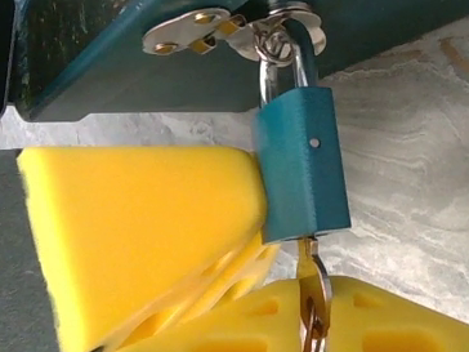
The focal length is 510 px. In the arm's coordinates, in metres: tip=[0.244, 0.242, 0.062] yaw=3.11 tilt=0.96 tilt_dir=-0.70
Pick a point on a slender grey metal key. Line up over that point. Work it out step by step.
Slender grey metal key: pixel (313, 288)
Where the gripper would land: (454, 265)
Gap right in the image: about 0.008 m (measured parallel to the ground, though from here the point appears left of the landing spot)
Gap up in the image: about 0.005 m (measured parallel to the ground, though from here the point appears below the landing spot)
Image right, in the arm's axes = (cos(yaw), sin(yaw)) = (cos(3.11), sin(3.11)) = (-1.000, 0.032)
Image up, in the arm's axes = (-sin(yaw), cos(yaw)) = (-0.032, -1.000)
Move = gap right * image right + gap up * image up = 0.008 * (-1.000, 0.032) + 0.005 * (-0.032, -1.000) = (-0.008, -0.005) m
Target = tip + move = (0.244, 0.242) + (-0.008, -0.005) = (0.236, 0.237) m
Length of the move = sqrt((-0.008)^2 + (-0.005)^2) = 0.009 m
Lined up to begin with (within 0.02 m)? 0.009 < 0.02, so yes
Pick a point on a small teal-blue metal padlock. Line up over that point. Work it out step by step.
Small teal-blue metal padlock: pixel (304, 166)
Where the gripper would land: (454, 265)
Gap right in the image: about 0.010 m (measured parallel to the ground, though from here the point appears left of the landing spot)
Gap up in the image: about 0.026 m
Image right, in the arm's axes = (cos(yaw), sin(yaw)) = (cos(3.11), sin(3.11)) = (-1.000, 0.032)
Image up, in the arm's axes = (-sin(yaw), cos(yaw)) = (-0.032, -1.000)
Move = gap right * image right + gap up * image up = 0.010 * (-1.000, 0.032) + 0.026 * (-0.032, -1.000) = (-0.011, -0.026) m
Target = tip + move = (0.244, 0.242) + (-0.011, -0.026) = (0.233, 0.216) m
Length of the move = sqrt((-0.011)^2 + (-0.026)^2) = 0.028 m
Lined up to begin with (within 0.02 m)? 0.028 >= 0.02, so no
